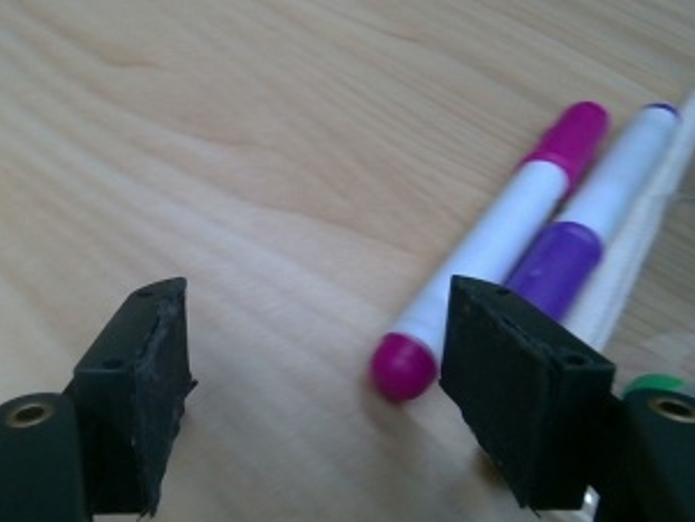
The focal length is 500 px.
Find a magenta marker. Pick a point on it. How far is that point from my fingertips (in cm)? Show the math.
Where the fingertips would meet: at (313, 307), depth ≈ 11.2 cm
Magenta marker: at (483, 259), depth ≈ 12.9 cm
Ahead = object depth − fingertip depth = 12.9 − 11.2 = 1.7 cm
Right of the fingertips ≈ 4.5 cm
Down from the fingertips ≈ -1.1 cm
Straight-line distance = √(ahead² + right² + down²) = √(1.7² + 4.5² + (-1.1)²) = 4.9 cm
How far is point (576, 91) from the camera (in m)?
0.200
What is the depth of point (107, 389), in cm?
6.4
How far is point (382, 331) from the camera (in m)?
0.127
